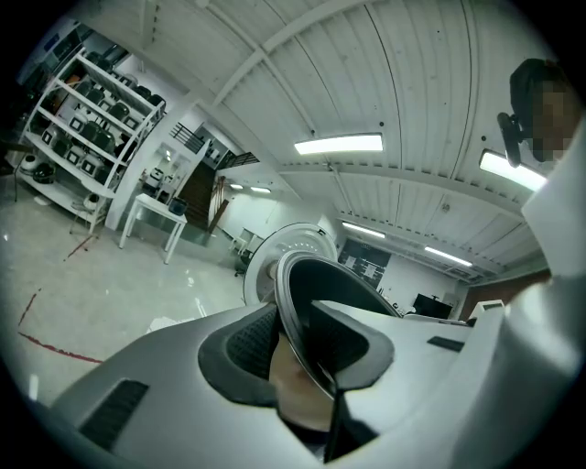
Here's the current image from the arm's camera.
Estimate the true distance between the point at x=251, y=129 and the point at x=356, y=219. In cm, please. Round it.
It's about 349 centimeters.
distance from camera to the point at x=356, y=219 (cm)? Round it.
I'd say 378 centimeters.
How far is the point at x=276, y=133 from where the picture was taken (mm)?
Looks like 2254 millimeters.
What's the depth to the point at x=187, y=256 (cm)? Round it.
Close to 231 centimeters.
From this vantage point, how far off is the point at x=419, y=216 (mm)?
It's about 2244 millimeters away.
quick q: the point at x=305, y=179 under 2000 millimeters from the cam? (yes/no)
No.
